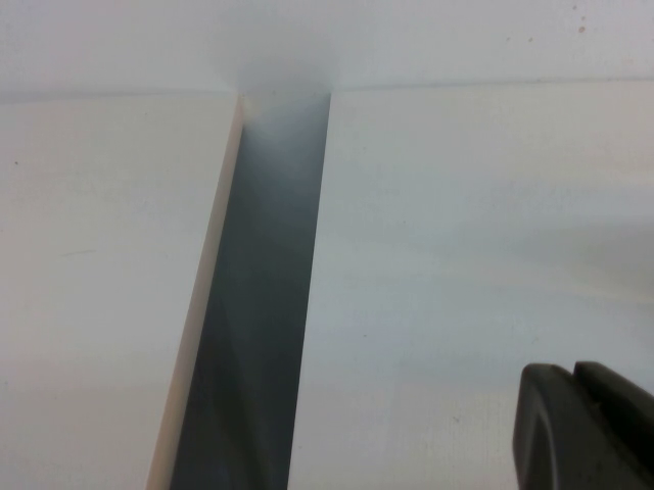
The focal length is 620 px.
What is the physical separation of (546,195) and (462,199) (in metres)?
0.059

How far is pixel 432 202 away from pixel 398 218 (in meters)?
0.032

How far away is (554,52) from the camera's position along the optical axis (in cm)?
56.3

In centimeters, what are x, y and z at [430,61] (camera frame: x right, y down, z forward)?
(9.9, -17.8, 57.4)

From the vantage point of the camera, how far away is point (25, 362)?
0.370 meters

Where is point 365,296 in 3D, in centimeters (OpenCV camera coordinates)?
(2.6, 2.7, 38.7)

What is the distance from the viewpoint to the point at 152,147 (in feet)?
1.858

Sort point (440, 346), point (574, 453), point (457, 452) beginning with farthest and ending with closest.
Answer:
point (440, 346), point (457, 452), point (574, 453)

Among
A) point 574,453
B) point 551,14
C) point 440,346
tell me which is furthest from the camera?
point 551,14

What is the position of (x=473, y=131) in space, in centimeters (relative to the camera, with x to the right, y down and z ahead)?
(12.9, -10.5, 53.3)

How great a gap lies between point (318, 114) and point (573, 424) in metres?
0.553

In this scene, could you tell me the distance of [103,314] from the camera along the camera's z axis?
398 millimetres

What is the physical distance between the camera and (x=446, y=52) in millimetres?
568

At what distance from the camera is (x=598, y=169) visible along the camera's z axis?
0.468m

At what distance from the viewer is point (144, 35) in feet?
1.900

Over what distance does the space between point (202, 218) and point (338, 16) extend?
0.751ft

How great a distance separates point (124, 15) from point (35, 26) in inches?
3.46

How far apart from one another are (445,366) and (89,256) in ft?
0.875

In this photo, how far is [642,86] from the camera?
568 mm

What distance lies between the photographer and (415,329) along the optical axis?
1.183 feet

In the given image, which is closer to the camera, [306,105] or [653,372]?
[653,372]

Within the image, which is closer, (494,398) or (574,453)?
(574,453)

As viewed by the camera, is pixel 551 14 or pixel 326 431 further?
pixel 551 14
